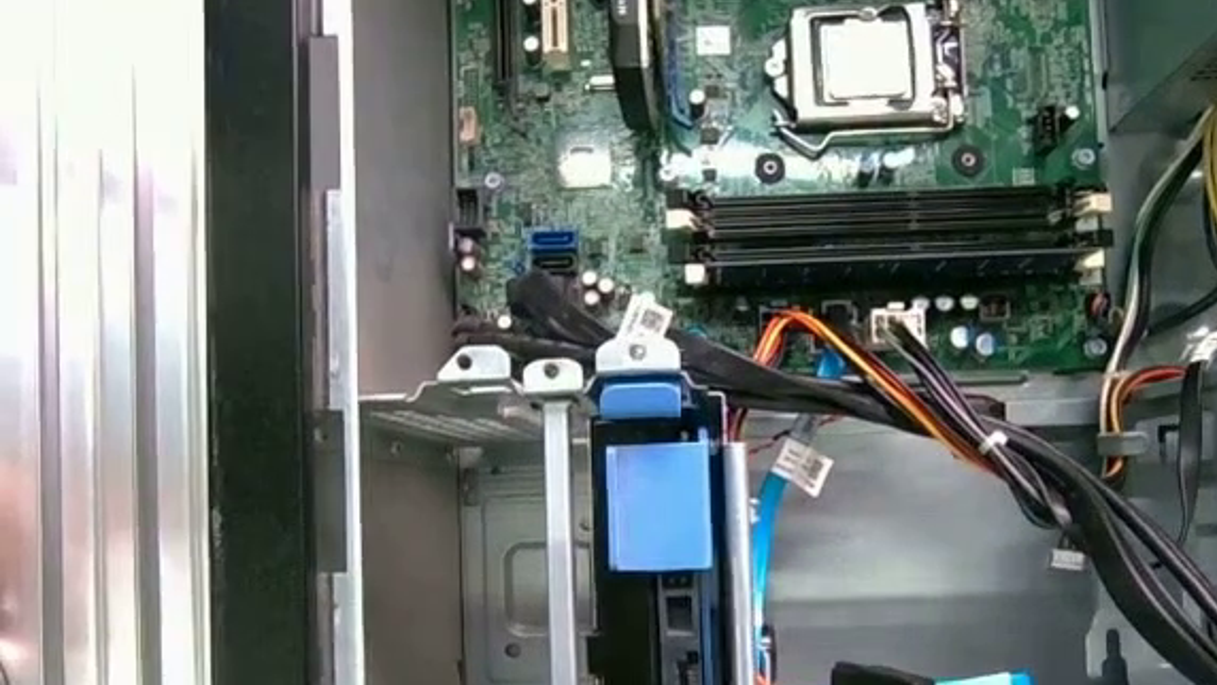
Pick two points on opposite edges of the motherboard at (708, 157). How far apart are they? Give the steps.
Physical span ≈ 24.3 cm
Edge pixels: (456, 157), (1101, 157)
Span in the image = 1101 − 456 = 645 px
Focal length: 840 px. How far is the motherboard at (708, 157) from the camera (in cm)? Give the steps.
Depth = focal length × physical span ÷ span in the image = 840 × 24.3 ÷ 645 = 31.6 cm
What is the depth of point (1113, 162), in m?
0.326
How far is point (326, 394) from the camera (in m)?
0.165
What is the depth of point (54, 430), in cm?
33.7
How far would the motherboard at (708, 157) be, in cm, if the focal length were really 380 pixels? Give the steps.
Depth = focal length × physical span ÷ span in the image = 380 × 24.3 ÷ 645 = 14.3 cm
